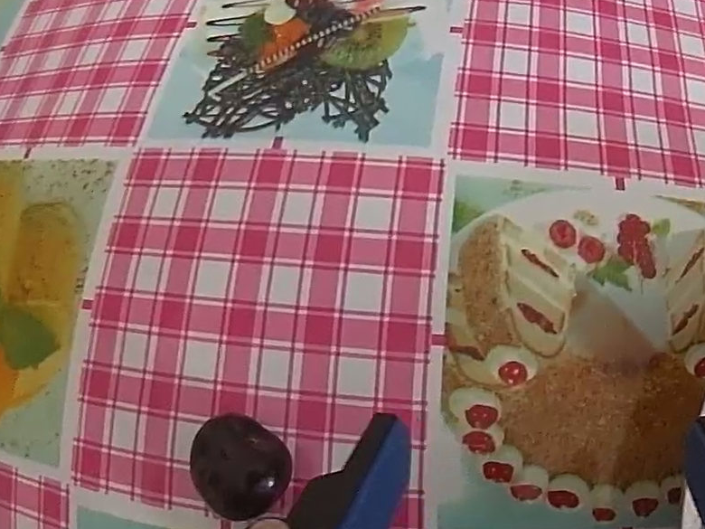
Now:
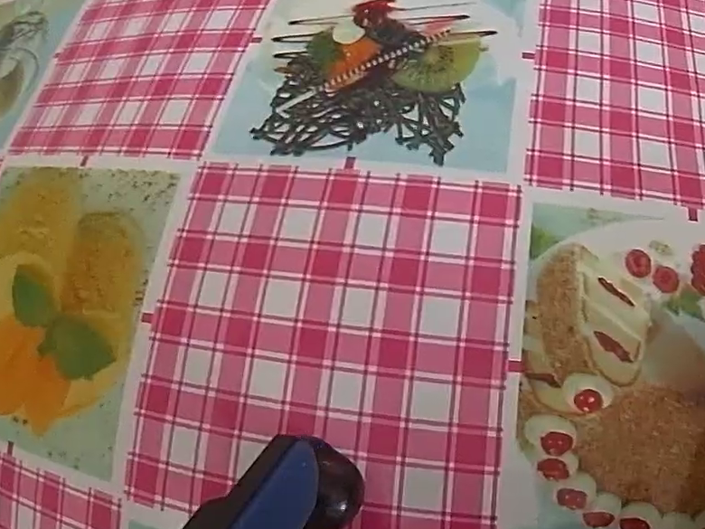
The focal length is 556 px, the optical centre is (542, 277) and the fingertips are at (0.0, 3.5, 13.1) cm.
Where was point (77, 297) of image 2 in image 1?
[22, 288]
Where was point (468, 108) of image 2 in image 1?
[394, 84]
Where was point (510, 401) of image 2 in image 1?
[434, 375]
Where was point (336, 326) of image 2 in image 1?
[264, 305]
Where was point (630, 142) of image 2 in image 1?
[557, 113]
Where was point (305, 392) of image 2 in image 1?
[236, 372]
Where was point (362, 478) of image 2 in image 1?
[291, 455]
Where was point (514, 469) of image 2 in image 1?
[440, 443]
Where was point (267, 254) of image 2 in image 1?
[198, 236]
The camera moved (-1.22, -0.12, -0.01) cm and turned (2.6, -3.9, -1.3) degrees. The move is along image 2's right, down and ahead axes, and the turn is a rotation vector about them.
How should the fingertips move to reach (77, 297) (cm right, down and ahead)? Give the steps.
Match in image 1: (22, 288)
Lens distortion: too large to triangulate
Estimated depth ~ 14.9 cm
Right of the camera ~ -16.9 cm
Down from the camera ~ 0.7 cm
From the fingertips = (right, down, depth) - fingertips = (-16.9, 0.7, 14.9) - (0.0, 3.5, 13.1) = (-16.9, -2.8, 1.8) cm
Between the fingers? no
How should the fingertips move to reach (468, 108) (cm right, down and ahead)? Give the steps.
Match in image 1: (394, 84)
Lens distortion: too large to triangulate
Estimated depth ~ 19.7 cm
Right of the camera ~ -2.7 cm
Down from the camera ~ -6.2 cm
From the fingertips = (right, down, depth) - fingertips = (-2.7, -6.2, 19.7) - (0.0, 3.5, 13.1) = (-2.7, -9.7, 6.6) cm
Between the fingers? no
